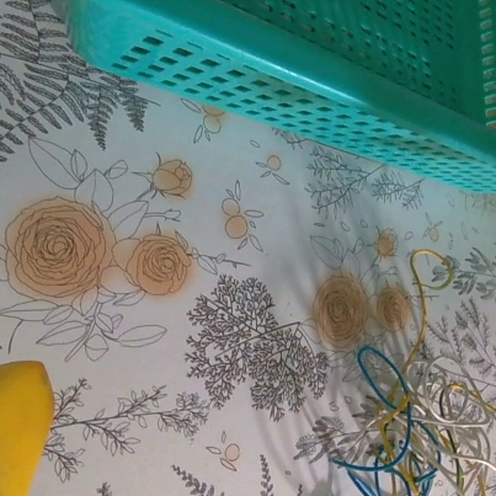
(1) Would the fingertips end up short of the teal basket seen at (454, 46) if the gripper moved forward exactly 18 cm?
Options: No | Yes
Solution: Yes
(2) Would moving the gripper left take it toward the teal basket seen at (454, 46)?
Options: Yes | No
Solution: No
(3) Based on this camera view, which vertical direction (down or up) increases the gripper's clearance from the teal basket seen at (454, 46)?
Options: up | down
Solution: down
